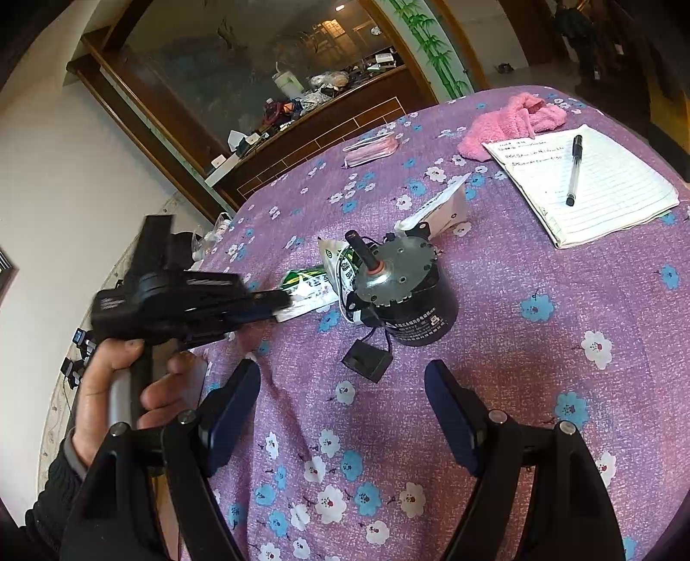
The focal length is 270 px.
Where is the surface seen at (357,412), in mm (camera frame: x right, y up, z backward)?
(11, -83, -171)

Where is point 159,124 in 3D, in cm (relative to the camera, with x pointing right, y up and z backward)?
(-102.3, 94.9, -100.7)

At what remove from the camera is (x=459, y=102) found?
396 millimetres

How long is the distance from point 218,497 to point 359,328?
213 mm

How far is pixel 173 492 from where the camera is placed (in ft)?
0.13

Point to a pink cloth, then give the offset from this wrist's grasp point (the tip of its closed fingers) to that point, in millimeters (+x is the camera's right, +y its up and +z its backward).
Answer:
(512,123), offset (210, 246, -99)

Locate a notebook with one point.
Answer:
(604, 190)

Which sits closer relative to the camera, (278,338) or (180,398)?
(180,398)

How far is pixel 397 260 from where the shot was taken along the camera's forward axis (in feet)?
0.53

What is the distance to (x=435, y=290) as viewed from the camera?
149mm

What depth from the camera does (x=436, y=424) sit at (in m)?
0.14

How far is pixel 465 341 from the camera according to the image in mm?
159

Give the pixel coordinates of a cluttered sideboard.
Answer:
(311, 103)

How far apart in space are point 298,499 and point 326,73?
1305 mm

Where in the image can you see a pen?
(575,169)

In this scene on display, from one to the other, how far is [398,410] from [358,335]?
74 millimetres

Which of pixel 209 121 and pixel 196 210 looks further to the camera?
pixel 196 210

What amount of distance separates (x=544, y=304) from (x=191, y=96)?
1809 millimetres

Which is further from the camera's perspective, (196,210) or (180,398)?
(196,210)

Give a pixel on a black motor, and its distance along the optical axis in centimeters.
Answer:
(400,294), 14.6 centimeters

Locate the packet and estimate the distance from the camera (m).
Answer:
[311, 284], 0.254 m

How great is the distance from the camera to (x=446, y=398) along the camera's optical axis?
0.09 meters

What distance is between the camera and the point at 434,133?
0.38 meters
